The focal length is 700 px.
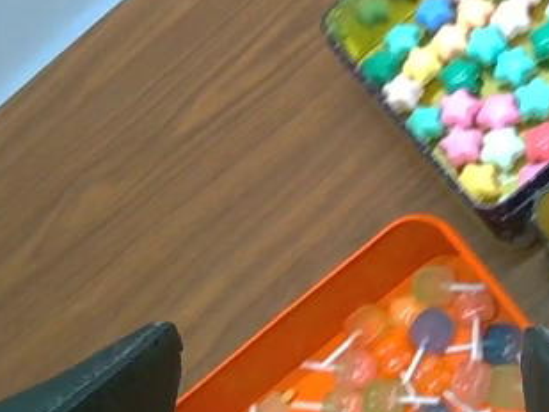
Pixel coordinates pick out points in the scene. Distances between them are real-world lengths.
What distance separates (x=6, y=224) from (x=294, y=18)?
265mm

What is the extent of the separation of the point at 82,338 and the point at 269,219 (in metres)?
0.148

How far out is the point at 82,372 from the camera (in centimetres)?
11.6

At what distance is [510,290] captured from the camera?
1.106 feet

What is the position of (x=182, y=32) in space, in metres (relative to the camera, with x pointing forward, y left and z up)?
(0.544, 0.068, 0.131)

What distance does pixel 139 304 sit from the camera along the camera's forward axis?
0.458 meters

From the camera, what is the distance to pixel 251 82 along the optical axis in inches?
19.18

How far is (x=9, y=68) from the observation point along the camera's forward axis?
2.031 ft

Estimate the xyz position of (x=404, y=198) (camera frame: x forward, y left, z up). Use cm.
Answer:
(39.0, -7.4, 0.5)

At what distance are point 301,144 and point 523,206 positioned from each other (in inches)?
6.73

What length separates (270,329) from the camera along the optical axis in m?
0.337

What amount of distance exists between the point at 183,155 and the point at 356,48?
144 millimetres

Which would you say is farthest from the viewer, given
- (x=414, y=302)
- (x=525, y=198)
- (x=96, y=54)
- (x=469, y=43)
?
(x=96, y=54)

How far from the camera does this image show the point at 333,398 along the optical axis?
35.6 centimetres

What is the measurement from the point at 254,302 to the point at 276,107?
13.4 centimetres

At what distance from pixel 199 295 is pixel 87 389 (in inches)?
12.96

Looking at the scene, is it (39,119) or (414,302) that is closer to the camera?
(414,302)

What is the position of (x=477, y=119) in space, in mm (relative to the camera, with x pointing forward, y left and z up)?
(368, -110, 47)

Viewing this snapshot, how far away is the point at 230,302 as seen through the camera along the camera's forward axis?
0.423 m

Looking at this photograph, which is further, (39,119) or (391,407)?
(39,119)

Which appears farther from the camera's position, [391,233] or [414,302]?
[414,302]

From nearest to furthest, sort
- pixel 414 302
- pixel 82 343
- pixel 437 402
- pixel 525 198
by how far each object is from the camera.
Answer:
1. pixel 525 198
2. pixel 437 402
3. pixel 414 302
4. pixel 82 343

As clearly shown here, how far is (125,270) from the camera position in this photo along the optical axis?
475 mm
